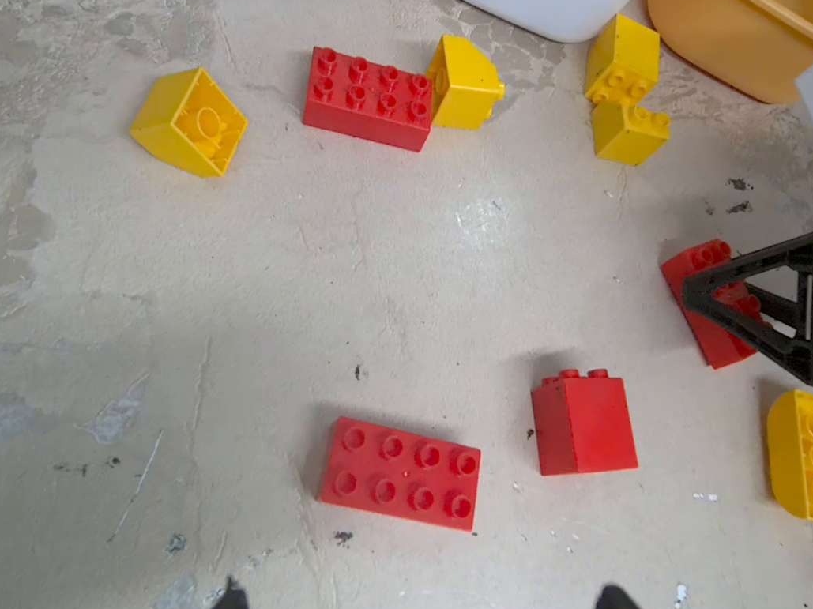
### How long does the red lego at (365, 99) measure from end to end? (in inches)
2.5 in.

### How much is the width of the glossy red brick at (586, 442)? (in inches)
That'd be about 1.7 in.

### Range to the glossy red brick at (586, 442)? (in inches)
The depth is 9.2 in.

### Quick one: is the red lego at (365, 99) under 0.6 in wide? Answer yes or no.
No.

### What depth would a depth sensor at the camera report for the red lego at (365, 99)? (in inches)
About 10.4 in from the camera.

